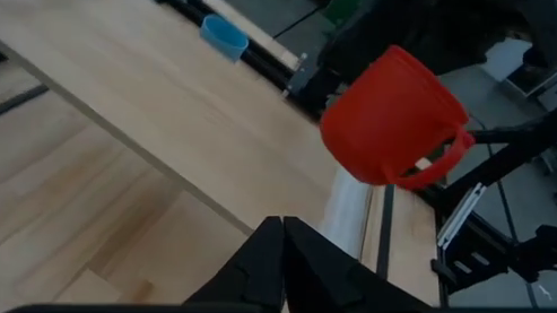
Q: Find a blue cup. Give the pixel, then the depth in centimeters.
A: <224, 36>, 60.8 cm
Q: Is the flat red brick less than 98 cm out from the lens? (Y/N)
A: I'd need a view that shows the flat red brick, and this one doesn't.
